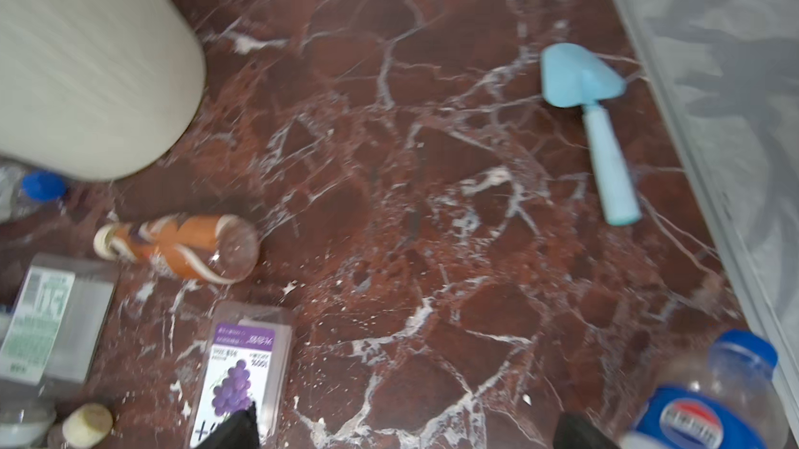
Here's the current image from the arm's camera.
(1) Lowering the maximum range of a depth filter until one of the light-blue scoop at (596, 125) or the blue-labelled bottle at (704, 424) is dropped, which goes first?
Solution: The light-blue scoop.
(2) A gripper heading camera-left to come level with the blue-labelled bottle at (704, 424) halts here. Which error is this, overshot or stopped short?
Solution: Overshot.
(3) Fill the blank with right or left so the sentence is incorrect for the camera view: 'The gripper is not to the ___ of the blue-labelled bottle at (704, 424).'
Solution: Left.
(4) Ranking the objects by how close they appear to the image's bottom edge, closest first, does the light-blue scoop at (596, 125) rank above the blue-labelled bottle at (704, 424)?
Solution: No.
